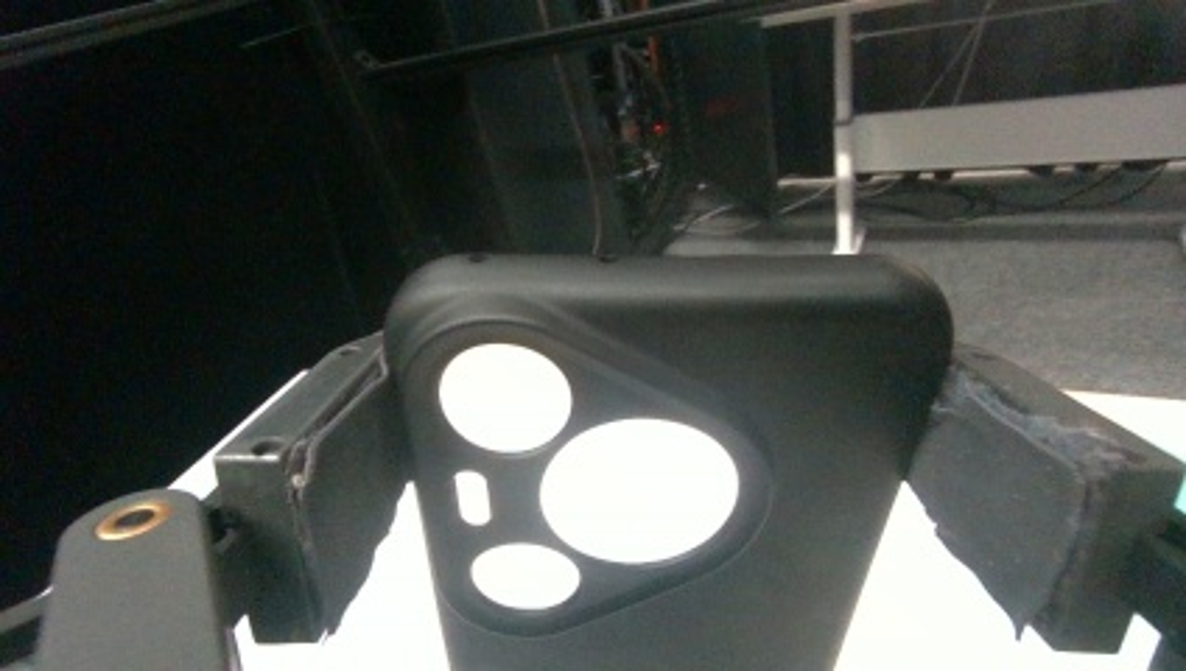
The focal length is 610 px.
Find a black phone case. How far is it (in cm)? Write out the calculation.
Position in the image: (658, 473)
Opposite edges: (409, 464), (907, 464)
Size in the image = 907 - 409 = 498 px
Physical size ≈ 7.2 cm
Distance = focal length * physical size / size in the image = 610 * 7.2 / 498 = 8.8 cm
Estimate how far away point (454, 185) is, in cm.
151.2
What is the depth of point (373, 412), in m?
0.081
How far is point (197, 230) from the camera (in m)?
1.135
